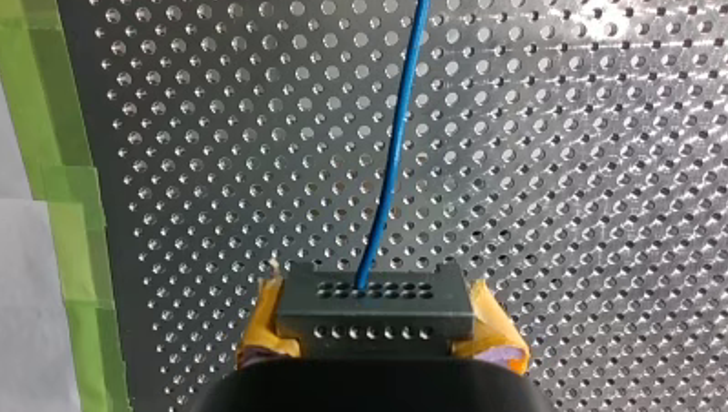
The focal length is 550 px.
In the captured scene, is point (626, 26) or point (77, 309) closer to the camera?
point (626, 26)

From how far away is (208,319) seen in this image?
43.1cm

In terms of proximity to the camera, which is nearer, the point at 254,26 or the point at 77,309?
the point at 254,26

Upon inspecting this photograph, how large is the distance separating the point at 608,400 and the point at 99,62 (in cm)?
46.3

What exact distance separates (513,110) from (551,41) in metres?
0.049

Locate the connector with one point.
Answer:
(374, 303)

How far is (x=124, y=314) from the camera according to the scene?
17.00 inches

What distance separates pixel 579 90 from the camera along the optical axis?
0.368 metres

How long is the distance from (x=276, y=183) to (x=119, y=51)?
133 millimetres

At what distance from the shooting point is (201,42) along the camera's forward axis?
0.364 m

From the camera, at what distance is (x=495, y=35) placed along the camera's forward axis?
0.358m

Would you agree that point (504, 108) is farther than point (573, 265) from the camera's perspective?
No

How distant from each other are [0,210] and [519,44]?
15.21 inches

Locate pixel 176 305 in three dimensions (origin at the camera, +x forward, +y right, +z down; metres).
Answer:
(0.430, -0.147, 0.078)

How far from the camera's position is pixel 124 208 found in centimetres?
40.3

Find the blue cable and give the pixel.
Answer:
(396, 152)

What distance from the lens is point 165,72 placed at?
0.371 m

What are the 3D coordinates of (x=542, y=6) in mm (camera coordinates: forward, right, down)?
(352, 113, -126)

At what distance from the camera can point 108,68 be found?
37.1 cm
